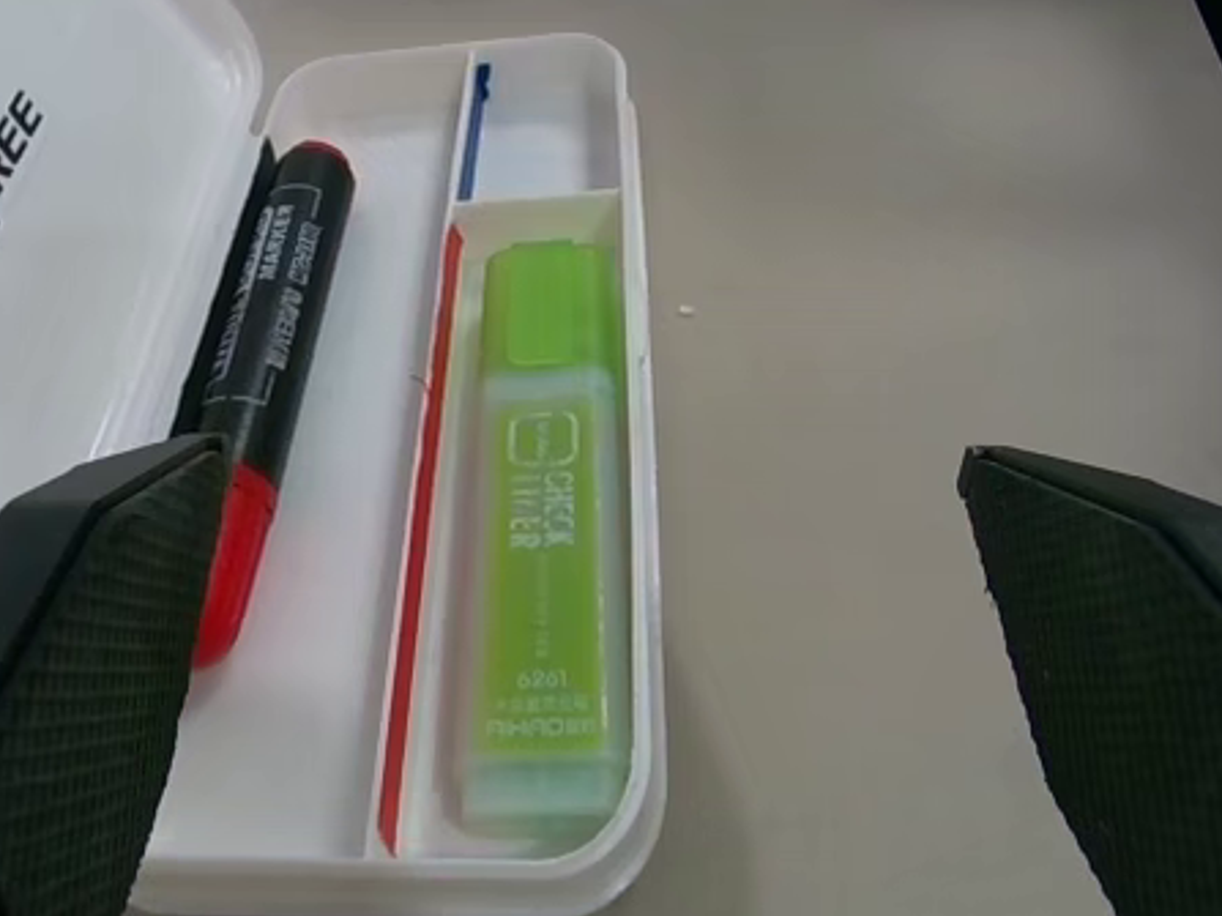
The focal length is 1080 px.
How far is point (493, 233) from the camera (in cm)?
22.3
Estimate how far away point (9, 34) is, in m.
0.183
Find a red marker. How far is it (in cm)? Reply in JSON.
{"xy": [258, 384], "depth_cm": 19.0}
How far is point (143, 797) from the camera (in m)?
0.080
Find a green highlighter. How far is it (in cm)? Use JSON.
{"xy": [542, 766], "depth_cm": 14.9}
